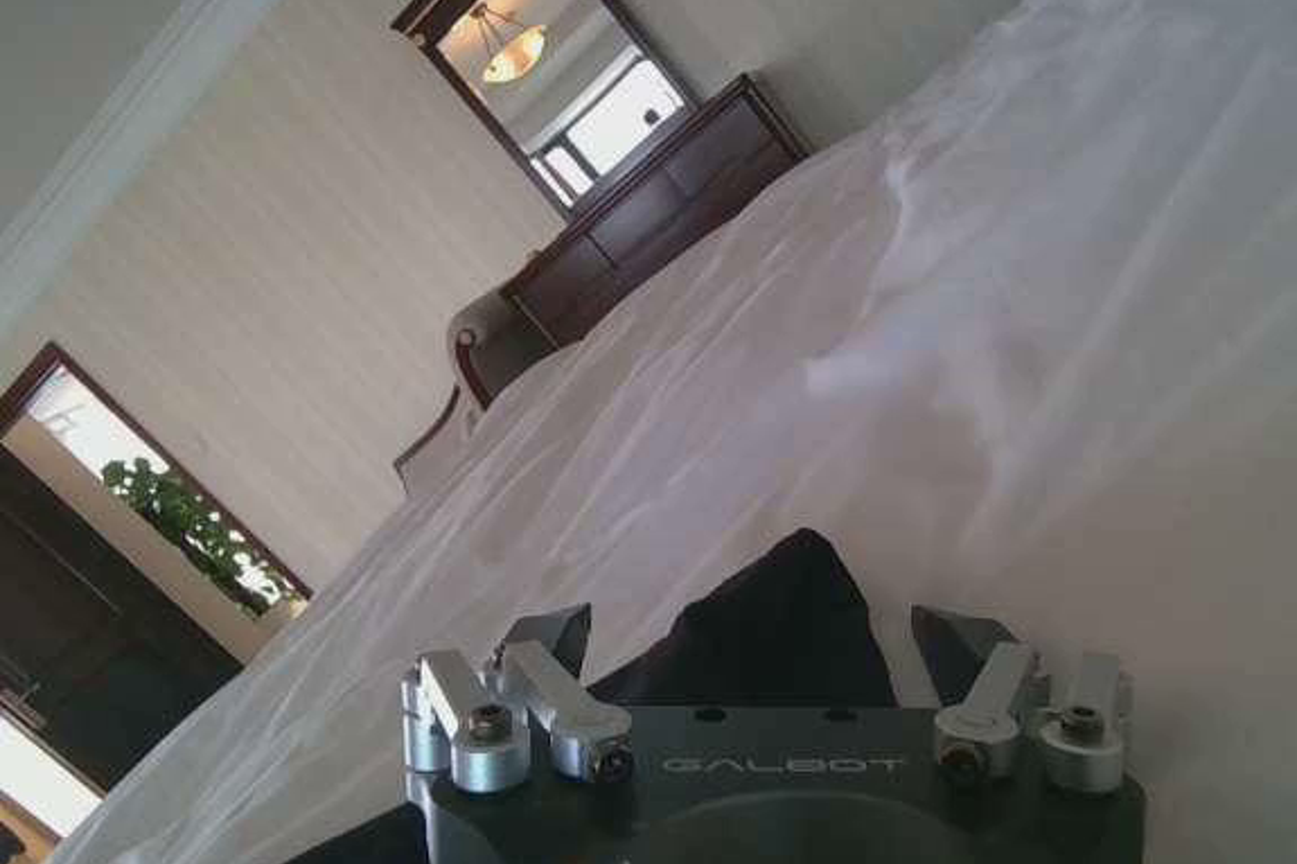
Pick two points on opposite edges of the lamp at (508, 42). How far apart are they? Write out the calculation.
Real size ≈ 22.5 cm
Endpoints: (486, 42), (544, 42)
Size in pixels = 544 − 486 = 58 px
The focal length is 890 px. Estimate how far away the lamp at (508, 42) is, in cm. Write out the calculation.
Distance from the camera = focal length × real size ÷ size in pixels = 890 × 22.5 ÷ 58 = 345.3 cm
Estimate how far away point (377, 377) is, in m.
3.908
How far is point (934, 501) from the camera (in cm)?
23.5
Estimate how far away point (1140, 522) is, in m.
0.173
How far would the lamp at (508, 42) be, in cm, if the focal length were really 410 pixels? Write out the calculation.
Distance from the camera = focal length × real size ÷ size in pixels = 410 × 22.5 ÷ 58 = 159.1 cm
